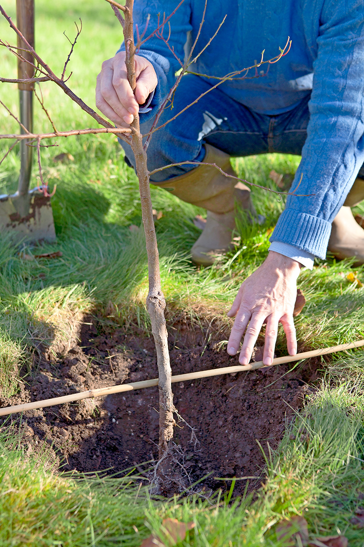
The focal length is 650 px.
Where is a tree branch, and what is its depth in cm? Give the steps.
Pixel: (229, 176)
Endpoints: (150, 171), (314, 194)
Size in the image = √((314 − 150)² + (194 − 171)²) = 166 px
Physical size ≈ 29.6 cm
Depth = focal length × physical size / size in the image = 650 × 29.6 / 166 = 115.9 cm
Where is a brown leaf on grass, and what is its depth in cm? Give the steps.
Pixel: (40, 256)
Endpoints: (19, 256), (62, 254)
Size in the image = √((62 − 19)² + (256 − 254)²) = 43 px
Physical size ≈ 11.7 cm
Depth = focal length × physical size / size in the image = 650 × 11.7 / 43 = 176.9 cm
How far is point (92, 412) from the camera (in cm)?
138.8
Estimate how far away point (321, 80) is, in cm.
140.3
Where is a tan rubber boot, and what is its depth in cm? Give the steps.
Pixel: (214, 201)
Endpoints: (208, 144), (214, 261)
Size in the image = √((214 − 208)² + (261 − 144)²) = 117 px
Physical size ≈ 31.8 cm
Depth = focal length × physical size / size in the image = 650 × 31.8 / 117 = 176.7 cm
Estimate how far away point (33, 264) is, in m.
1.731
